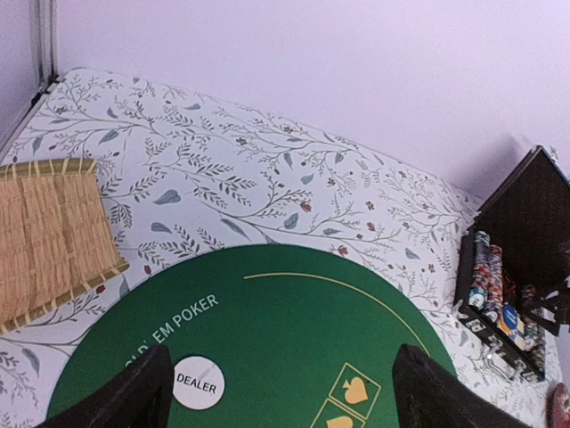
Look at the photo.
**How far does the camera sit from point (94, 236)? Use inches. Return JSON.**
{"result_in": 9.3}

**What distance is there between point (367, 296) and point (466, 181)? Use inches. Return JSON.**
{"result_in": 17.7}

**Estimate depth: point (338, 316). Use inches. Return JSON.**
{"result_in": 12.5}

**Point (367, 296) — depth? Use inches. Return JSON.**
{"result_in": 13.8}

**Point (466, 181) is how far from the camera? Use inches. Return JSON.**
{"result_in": 24.1}

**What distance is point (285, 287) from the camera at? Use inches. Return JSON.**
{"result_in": 12.4}

